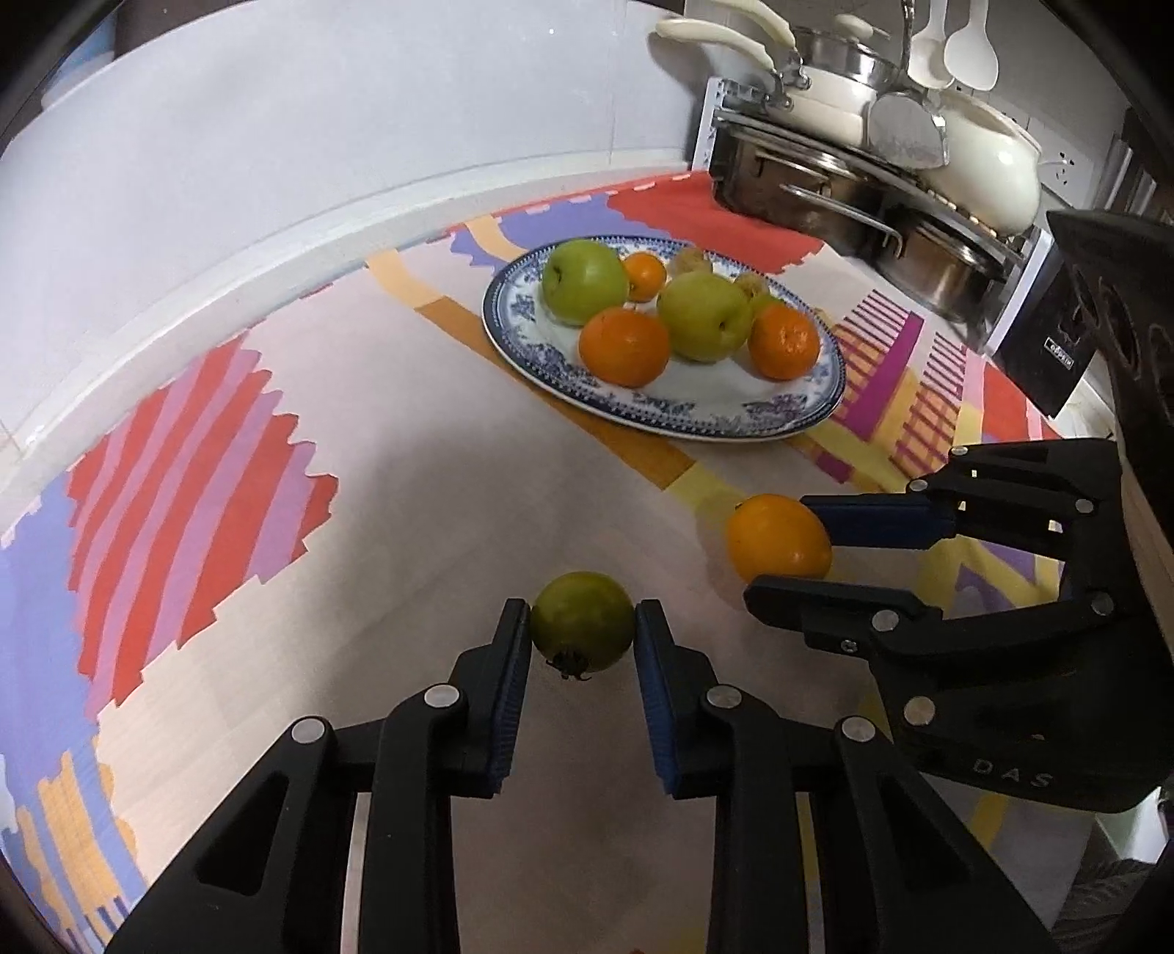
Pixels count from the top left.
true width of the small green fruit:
3 centimeters
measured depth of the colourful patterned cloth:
17 centimeters
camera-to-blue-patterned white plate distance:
20 centimeters
